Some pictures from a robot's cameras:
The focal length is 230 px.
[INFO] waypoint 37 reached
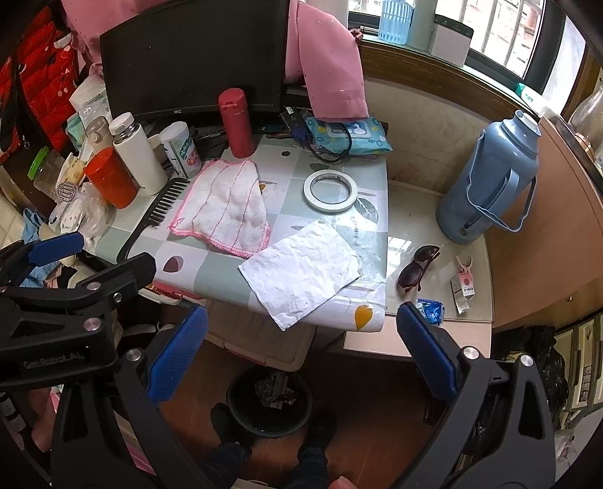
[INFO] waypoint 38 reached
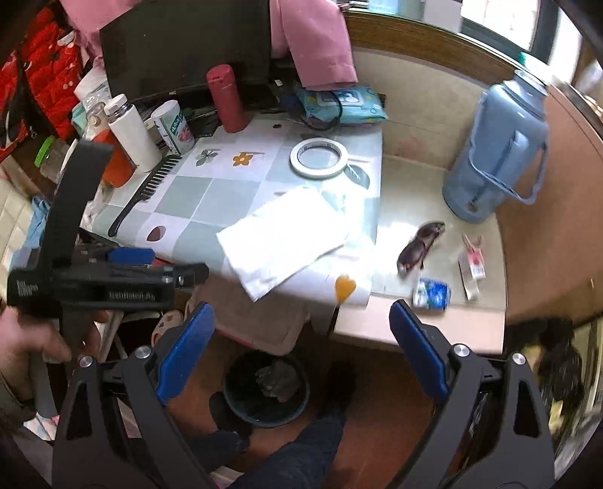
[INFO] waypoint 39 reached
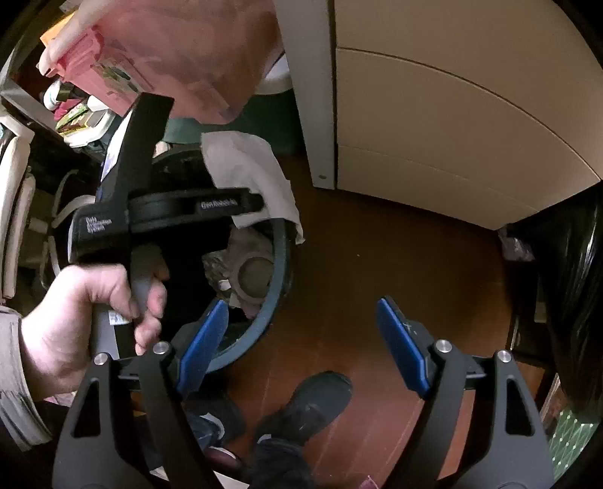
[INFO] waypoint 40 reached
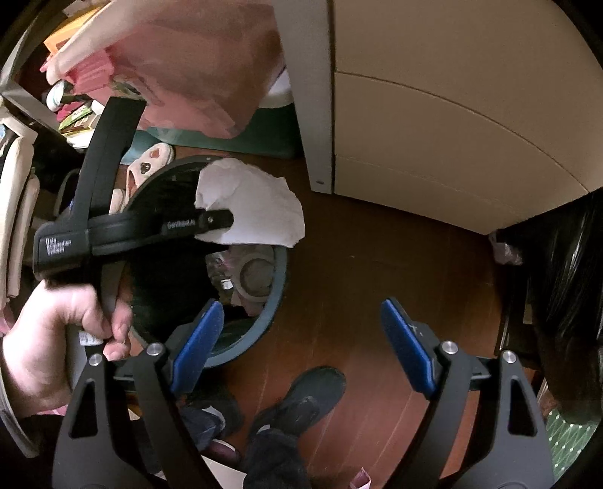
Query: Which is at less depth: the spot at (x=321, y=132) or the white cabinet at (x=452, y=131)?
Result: the white cabinet at (x=452, y=131)
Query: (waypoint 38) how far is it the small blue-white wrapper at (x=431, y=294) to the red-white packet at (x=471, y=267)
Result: approx. 10.8 cm
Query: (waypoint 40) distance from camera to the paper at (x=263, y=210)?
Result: approx. 23.6 cm
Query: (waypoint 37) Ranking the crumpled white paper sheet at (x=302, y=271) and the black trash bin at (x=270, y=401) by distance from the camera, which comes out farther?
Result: the black trash bin
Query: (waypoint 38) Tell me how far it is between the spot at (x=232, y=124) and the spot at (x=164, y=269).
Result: approx. 41.5 cm
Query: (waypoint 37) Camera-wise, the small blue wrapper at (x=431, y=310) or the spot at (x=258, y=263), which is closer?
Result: the spot at (x=258, y=263)
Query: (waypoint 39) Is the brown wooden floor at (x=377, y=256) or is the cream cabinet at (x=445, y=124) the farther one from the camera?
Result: the brown wooden floor
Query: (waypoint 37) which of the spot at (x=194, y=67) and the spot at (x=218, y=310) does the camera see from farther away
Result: the spot at (x=218, y=310)
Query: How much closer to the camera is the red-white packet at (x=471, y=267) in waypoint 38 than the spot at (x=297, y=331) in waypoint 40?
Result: 12.8 cm
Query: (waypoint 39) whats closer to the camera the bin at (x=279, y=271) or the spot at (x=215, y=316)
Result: the spot at (x=215, y=316)
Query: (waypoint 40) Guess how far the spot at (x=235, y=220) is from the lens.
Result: approx. 22.2 cm
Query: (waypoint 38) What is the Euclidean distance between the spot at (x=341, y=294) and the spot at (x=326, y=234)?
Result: approx. 8.6 cm
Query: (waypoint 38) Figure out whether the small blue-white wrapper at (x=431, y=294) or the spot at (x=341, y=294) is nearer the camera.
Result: the spot at (x=341, y=294)
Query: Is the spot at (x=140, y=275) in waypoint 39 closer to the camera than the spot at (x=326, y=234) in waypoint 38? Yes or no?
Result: yes
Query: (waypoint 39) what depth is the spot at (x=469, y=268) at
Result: approx. 44.8 cm
